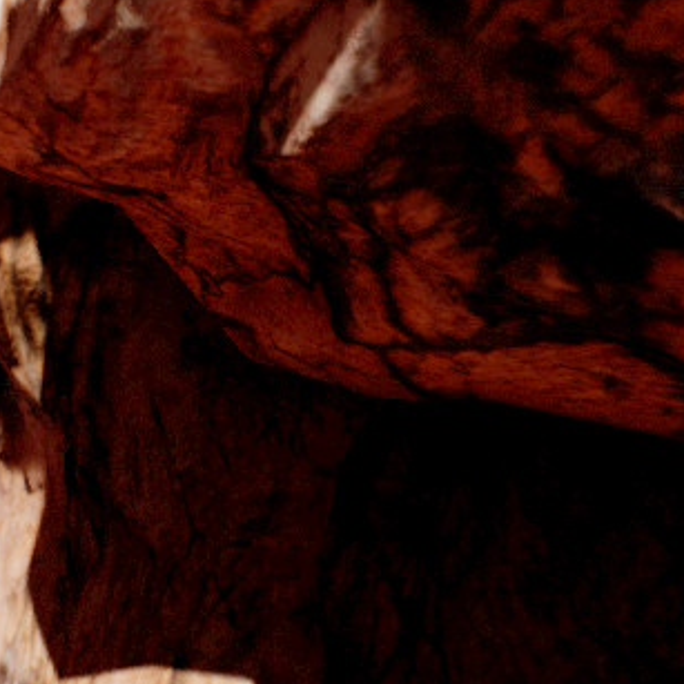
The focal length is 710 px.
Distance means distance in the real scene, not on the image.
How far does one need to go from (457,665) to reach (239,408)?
4.28 meters

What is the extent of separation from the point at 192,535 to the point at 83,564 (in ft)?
10.1

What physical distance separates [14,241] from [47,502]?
5127mm

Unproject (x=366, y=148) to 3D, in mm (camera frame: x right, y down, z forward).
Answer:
(156, -1438, 5237)

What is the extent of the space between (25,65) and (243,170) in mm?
2348

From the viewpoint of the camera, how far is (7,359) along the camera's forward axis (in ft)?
42.8

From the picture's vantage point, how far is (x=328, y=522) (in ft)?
30.6

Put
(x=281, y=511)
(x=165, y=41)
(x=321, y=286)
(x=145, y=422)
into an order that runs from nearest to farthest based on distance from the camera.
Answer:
(x=165, y=41) → (x=321, y=286) → (x=281, y=511) → (x=145, y=422)

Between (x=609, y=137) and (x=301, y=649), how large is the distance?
6.92m

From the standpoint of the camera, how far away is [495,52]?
4.62 meters

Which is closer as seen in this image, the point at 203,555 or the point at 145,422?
the point at 203,555

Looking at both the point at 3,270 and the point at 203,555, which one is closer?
the point at 203,555

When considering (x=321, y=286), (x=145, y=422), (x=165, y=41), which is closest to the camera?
(x=165, y=41)

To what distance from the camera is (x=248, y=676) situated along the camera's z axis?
915 centimetres

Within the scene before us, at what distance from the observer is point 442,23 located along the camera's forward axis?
4732mm

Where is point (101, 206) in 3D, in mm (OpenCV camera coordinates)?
(-4379, -2468, 12208)

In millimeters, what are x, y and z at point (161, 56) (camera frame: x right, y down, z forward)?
(-1546, -2456, 5721)

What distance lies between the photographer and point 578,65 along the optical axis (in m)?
4.32

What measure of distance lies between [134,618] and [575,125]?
9.29m

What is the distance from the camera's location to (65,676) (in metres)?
11.3

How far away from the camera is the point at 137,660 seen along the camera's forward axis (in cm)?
1019

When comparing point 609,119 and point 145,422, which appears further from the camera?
point 145,422

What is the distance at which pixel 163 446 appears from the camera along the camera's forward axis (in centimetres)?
1116
